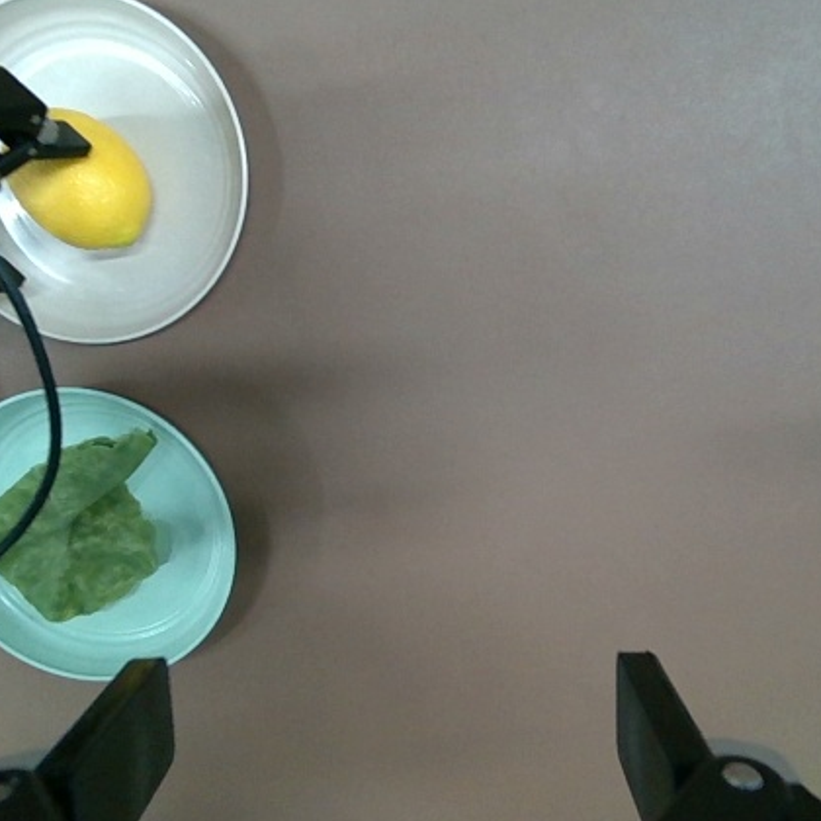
Operator: Tell me the end-effector-frame translation to the cream plate @ (96, 53).
A) left by 7.4 inches; up by 8.7 inches; forward by 11.6 inches B) right by 7.4 inches; down by 8.7 inches; forward by 11.6 inches C) right by 7.4 inches; up by 8.7 inches; forward by 11.6 inches D) left by 7.4 inches; down by 8.7 inches; forward by 11.6 inches
Robot: A) left by 7.4 inches; up by 8.7 inches; forward by 11.6 inches
Operator: How far back from the lens is the mint green plate @ (171, 612)?
A) 19.6 inches B) 31.0 inches
Robot: A) 19.6 inches
Operator: Should the jaws be shifted right to match up with the mint green plate @ (171, 612)?
A) Yes B) No
Robot: B) No
